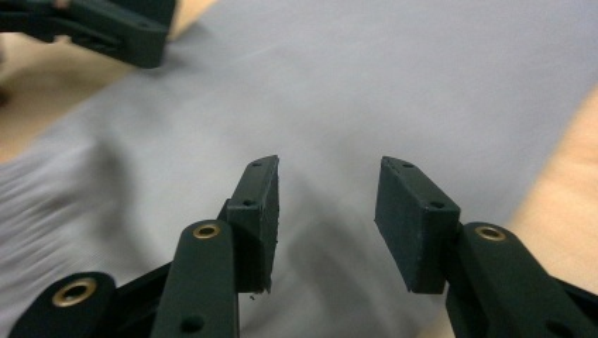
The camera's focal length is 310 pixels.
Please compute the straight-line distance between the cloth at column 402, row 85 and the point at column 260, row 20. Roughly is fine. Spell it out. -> One hundred twelve millimetres
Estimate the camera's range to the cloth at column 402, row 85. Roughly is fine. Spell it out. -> One hundred sixty-eight millimetres
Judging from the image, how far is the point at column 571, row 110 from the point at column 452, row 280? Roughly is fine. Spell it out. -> One hundred thirty-seven millimetres
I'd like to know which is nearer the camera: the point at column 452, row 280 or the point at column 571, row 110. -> The point at column 452, row 280
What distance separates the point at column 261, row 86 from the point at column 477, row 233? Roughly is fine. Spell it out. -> One hundred forty-one millimetres
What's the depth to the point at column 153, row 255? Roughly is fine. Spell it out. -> One hundred twenty millimetres
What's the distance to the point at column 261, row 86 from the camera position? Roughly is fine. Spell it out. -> One hundred seventy-nine millimetres
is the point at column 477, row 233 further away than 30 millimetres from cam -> Yes
